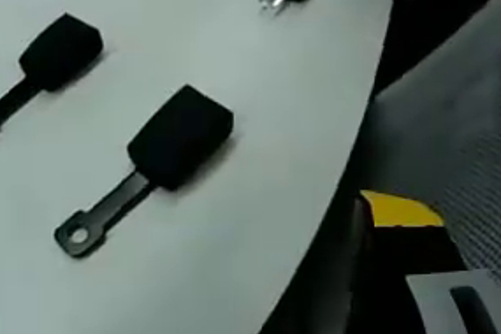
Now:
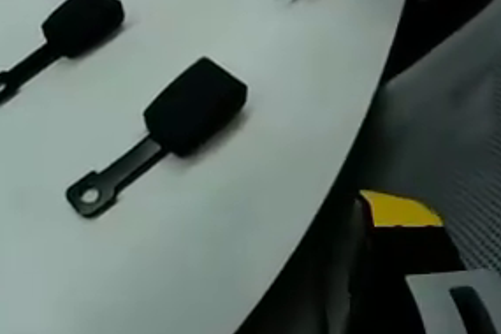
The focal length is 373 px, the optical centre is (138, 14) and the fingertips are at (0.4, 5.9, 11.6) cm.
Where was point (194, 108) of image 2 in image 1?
[180, 140]
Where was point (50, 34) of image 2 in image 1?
[28, 68]
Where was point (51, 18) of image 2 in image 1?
[28, 51]
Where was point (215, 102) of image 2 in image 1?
[201, 132]
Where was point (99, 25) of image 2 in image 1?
[77, 56]
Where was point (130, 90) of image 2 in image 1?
[114, 122]
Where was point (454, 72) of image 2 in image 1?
[447, 82]
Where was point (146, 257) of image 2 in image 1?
[139, 295]
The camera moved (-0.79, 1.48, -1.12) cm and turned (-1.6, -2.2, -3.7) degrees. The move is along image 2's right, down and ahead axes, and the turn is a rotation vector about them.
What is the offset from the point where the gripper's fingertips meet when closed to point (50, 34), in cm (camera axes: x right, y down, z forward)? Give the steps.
In image 1: (28, 68)
Lens distortion: too large to triangulate
Depth by eye ~ 34.8 cm
Right of the camera ~ -8.4 cm
Down from the camera ~ 1.9 cm
From the fingertips = (right, down, depth) - fingertips = (-8.4, 1.9, 34.8) - (0.4, 5.9, 11.6) = (-8.8, -4.0, 23.2) cm
Between the fingers? no
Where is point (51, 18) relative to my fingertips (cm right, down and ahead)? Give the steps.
In image 1: (28, 51)
Lens distortion: small
With the camera's turn undone = (28, 51) rotated by (1.6, 2.2, 3.7) degrees = (42, 34)
Parallax in y = 34 - 18 = 16 px
Pixels from centre = 34 - 14 = 20 px
Depth = (focal length * move down - pixels from centre * move ahead) / parallax = (373 * 1.48 - 20 * (-1.12)) / 16 = (552.04 - (-22.4)) / 16 = 574.44 / 16 = 35.9 cm
Right of the camera = (x - centre x) * depth / focal length = (51 - 138) * 35.9 / 373 = -8.4 cm
Down from the camera = (y - centre y) * depth / focal length = (18 - 14) * 35.9 / 373 = 0.4 cm
From the fingertips = (right, down, depth) - fingertips = (-8.4, 0.4, 35.9) - (0.4, 5.9, 11.6) = (-8.8, -5.5, 24.3) cm
Between the fingers? no
